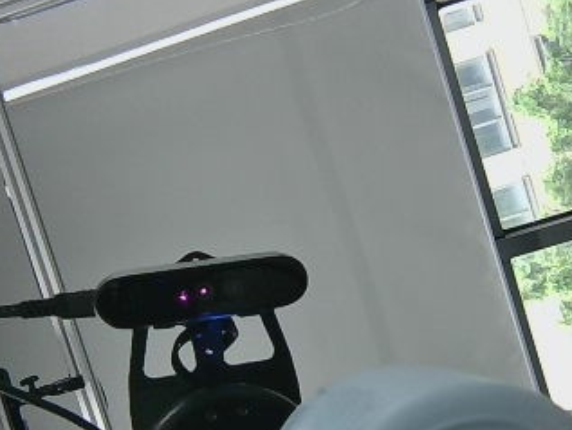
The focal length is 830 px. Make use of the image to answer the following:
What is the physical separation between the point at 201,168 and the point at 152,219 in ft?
0.631

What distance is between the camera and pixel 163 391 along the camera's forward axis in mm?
336

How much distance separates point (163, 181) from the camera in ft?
7.540

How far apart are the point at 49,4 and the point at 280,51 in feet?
3.300

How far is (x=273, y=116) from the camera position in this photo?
7.422 feet

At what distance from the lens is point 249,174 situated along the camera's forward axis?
2274 mm

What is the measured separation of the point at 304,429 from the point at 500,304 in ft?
6.888

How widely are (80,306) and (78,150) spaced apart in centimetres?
202.8

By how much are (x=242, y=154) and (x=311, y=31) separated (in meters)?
0.370

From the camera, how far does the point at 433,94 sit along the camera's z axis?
7.293 ft

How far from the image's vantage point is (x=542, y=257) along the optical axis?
7.727 ft

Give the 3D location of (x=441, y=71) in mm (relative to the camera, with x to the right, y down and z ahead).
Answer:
(412, -379, 2223)

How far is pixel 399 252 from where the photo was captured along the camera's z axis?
2.241 meters

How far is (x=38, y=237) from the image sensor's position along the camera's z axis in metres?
1.224

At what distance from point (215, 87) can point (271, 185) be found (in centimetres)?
29.7

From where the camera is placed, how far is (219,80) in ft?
7.463

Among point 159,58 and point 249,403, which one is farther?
point 159,58

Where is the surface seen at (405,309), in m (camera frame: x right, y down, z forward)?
(0.324, 0.257, 2.244)

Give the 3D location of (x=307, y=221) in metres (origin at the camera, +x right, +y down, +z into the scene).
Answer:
(0.059, 0.018, 2.262)

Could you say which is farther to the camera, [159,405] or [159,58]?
[159,58]
